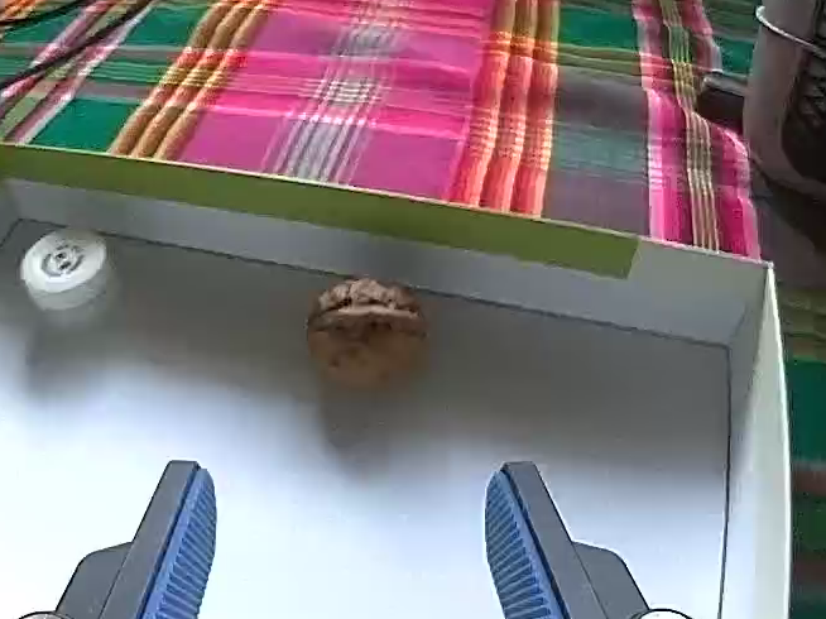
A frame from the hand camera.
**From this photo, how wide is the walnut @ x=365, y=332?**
3.0 centimetres

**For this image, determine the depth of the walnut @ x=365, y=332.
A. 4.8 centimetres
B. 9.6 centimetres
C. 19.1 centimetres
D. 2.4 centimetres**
C

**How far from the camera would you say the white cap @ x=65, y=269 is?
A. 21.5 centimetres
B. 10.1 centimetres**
A

